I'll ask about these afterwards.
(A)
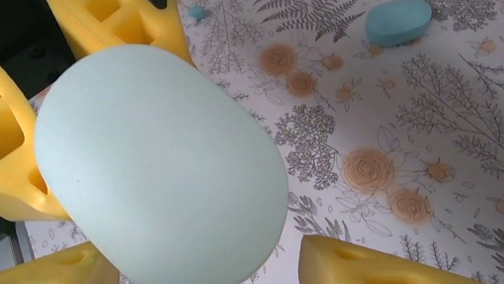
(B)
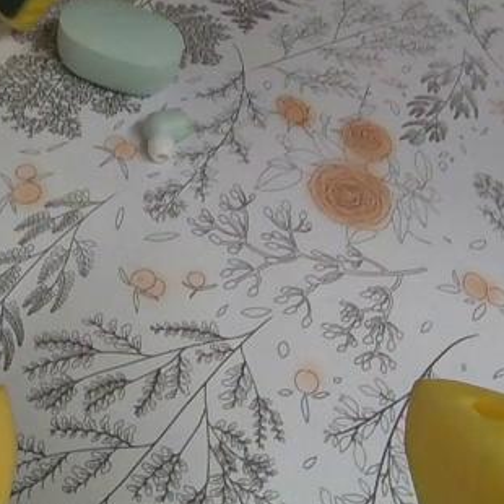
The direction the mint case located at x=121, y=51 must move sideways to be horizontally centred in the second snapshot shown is right.
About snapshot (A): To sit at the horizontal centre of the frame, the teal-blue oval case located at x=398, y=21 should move left.
